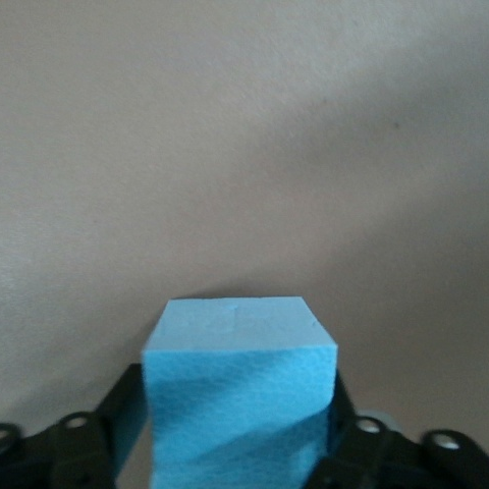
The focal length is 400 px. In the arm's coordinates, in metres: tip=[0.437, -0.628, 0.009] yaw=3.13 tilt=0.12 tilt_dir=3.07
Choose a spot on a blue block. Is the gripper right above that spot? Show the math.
Blue block: pixel (239, 371)
Where the gripper would land: (233, 398)
Offset right in the image: about 0.001 m
Offset up in the image: about 0.028 m
Image right, in the arm's axes = (cos(yaw), sin(yaw)) = (cos(3.13), sin(3.13)) = (-1.000, 0.012)
Image up, in the arm's axes = (-sin(yaw), cos(yaw)) = (-0.012, -1.000)
Move = offset right * image right + offset up * image up = 0.001 * (-1.000, 0.012) + 0.028 * (-0.012, -1.000) = (-0.001, -0.028) m
New position = tip + move = (0.437, -0.628) + (-0.001, -0.028) = (0.436, -0.656) m
Distance to move = sqrt((-0.001)^2 + (-0.028)^2) = 0.028 m
Lined up (within 0.02 m)? 0.028 >= 0.02, so no
